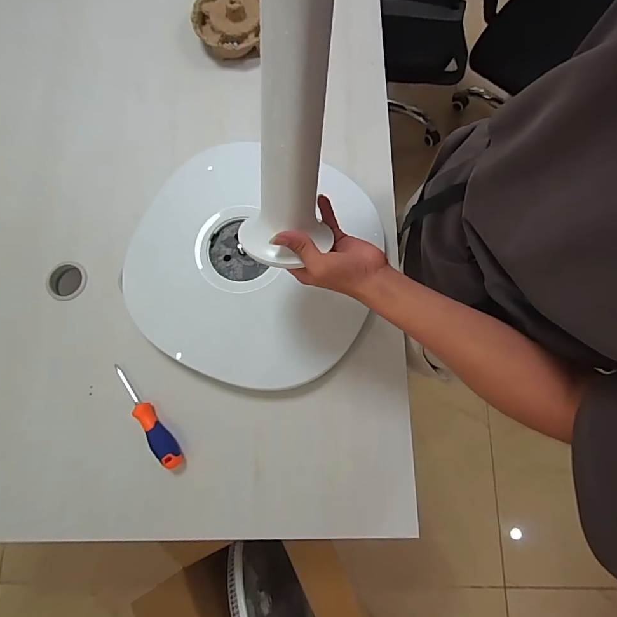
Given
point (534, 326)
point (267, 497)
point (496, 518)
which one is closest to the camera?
point (534, 326)

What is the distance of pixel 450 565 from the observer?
45.37 inches

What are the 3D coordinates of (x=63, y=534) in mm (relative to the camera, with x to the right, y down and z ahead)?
(-351, 325, 554)

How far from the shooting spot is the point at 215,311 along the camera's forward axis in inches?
23.08

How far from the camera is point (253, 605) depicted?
3.136ft

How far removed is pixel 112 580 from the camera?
4.001 ft

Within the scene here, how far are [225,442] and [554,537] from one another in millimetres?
1175

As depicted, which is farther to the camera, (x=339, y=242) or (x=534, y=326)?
(x=339, y=242)

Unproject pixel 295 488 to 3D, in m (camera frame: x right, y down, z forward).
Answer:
(-0.020, 0.272, 0.581)

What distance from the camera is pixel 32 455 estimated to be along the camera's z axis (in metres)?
0.619

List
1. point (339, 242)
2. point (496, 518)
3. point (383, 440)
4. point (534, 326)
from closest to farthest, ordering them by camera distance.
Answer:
point (534, 326)
point (339, 242)
point (383, 440)
point (496, 518)

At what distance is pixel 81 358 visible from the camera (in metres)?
0.715

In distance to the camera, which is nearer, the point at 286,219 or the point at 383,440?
the point at 286,219

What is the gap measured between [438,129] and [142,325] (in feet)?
4.507

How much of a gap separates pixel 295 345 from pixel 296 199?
0.837ft

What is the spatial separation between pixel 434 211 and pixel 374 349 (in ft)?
1.033

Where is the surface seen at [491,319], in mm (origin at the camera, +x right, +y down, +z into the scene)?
(189, 12, 399)

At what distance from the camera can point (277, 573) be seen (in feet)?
3.551

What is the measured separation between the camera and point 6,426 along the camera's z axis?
2.072 feet

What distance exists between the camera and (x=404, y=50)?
102.2 centimetres

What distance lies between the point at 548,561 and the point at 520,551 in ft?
0.271

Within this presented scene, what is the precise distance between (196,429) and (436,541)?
937mm
